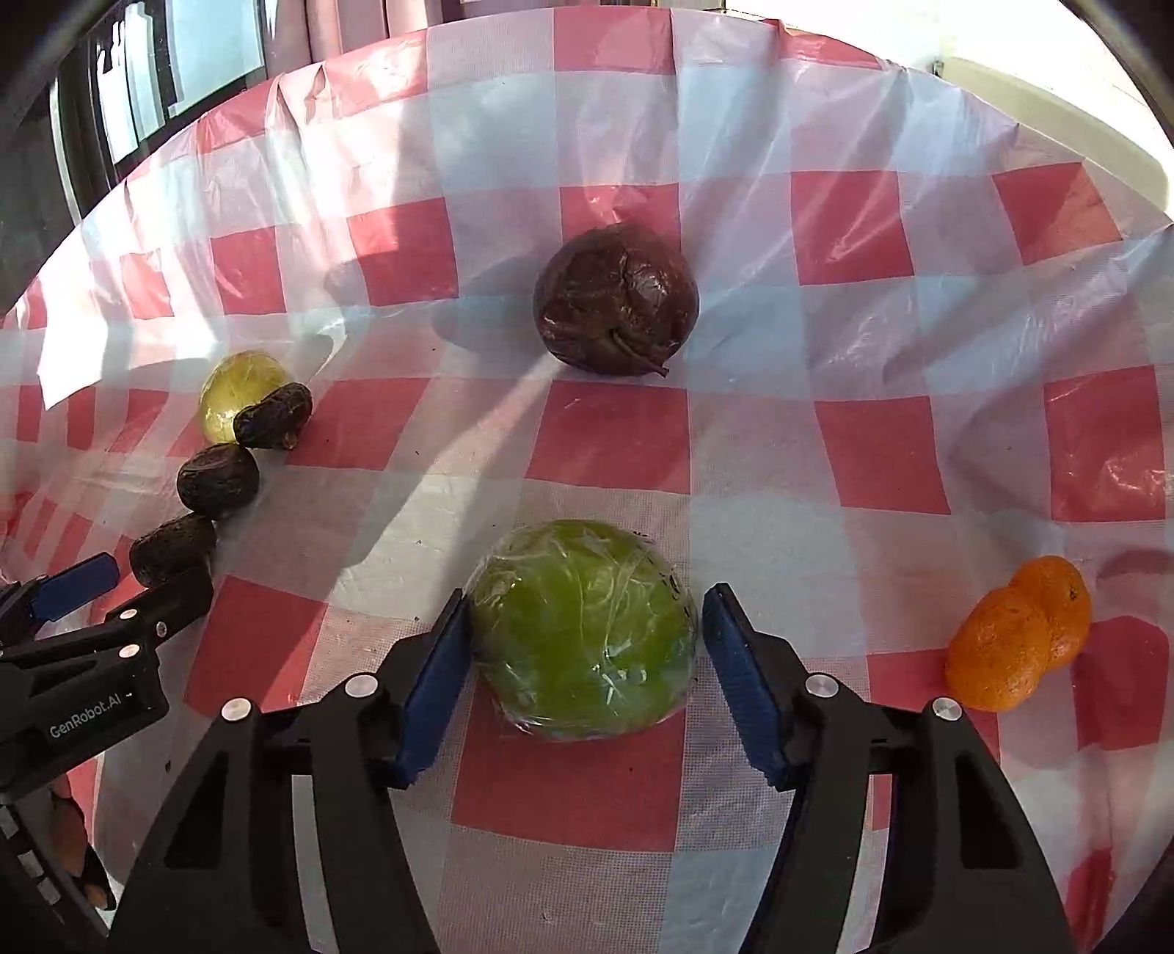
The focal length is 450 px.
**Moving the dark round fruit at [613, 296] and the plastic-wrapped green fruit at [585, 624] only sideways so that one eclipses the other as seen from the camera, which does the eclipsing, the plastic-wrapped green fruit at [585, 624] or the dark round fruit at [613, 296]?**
The plastic-wrapped green fruit.

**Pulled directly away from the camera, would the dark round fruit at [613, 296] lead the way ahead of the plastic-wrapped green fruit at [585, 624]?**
Yes.

